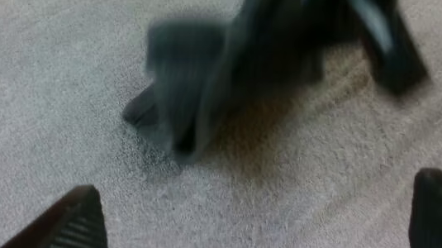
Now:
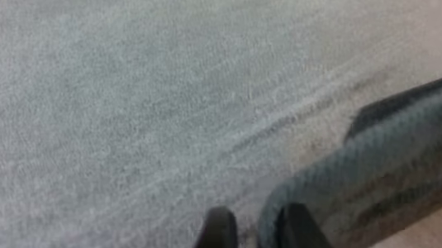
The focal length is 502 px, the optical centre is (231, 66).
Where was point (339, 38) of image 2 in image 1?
hidden
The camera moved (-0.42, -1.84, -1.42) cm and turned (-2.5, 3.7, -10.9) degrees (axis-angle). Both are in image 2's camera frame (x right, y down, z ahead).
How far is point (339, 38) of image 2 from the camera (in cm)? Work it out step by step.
Same point in image 1: hidden, so can't triangulate
Depth by eye ≈ 43.4 cm
